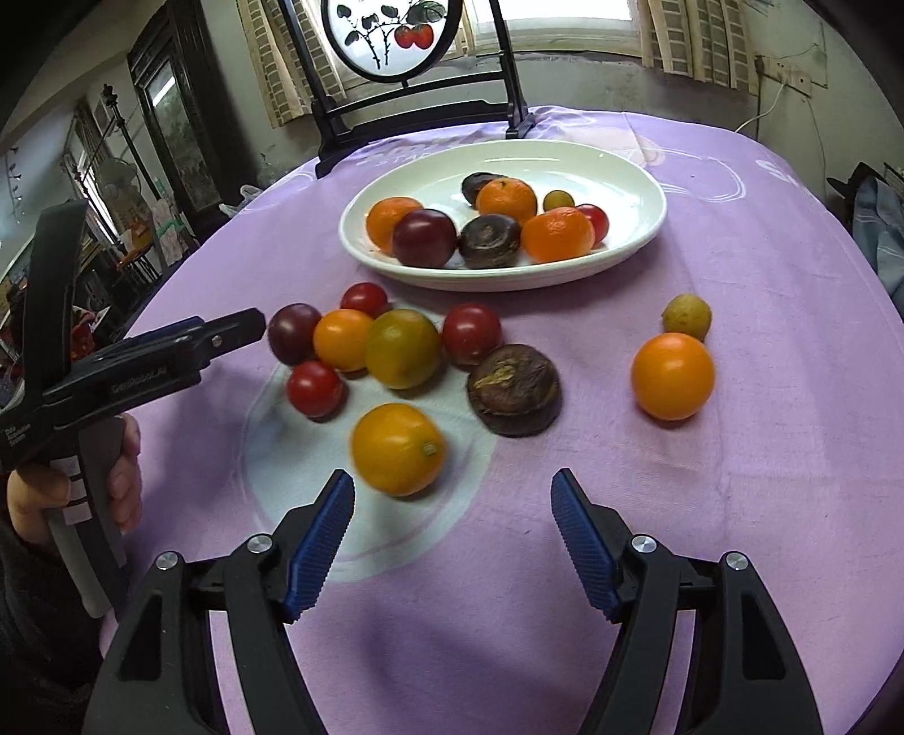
With respect to the yellow-orange tomato near (396, 449), what is the relative position of the dark plum near (424, 238) along the camera's left/right, up/down and forward/back axes?
A: right 0 in, up 4 in and forward 3 in
B: right 0 in, down 4 in and forward 3 in
-> A
In this gripper camera view, is the green-yellow tomato near (403, 349) narrow enough to fit between fingers that open to 1.9 in?
A: No
B: Yes
-> B
Taking the white plate near (632, 169) as the reference point, is the green-yellow tomato near (403, 349) to the right or to the left in the picture?
A: right
B: left
-> B
Imagine the robot picked up the brown wrinkled fruit near (514, 389) and placed it at the white plate near (632, 169). Would it have moved the object closer to the camera or farther from the camera?
A: closer
B: farther
-> B
Moving the green-yellow tomato near (403, 349) toward the small yellowish fruit near (686, 316): is that a move to the left or to the right in this view?
A: right
B: left
-> A
The small yellowish fruit near (686, 316) stays put; if you carried the brown wrinkled fruit near (514, 389) there, would you move it right or left across the image?
A: left
B: right
-> B
The small yellowish fruit near (686, 316) doesn't move, so does the white plate near (632, 169) have to travel farther from the camera or closer to the camera to get to it?
A: farther
B: closer
-> B
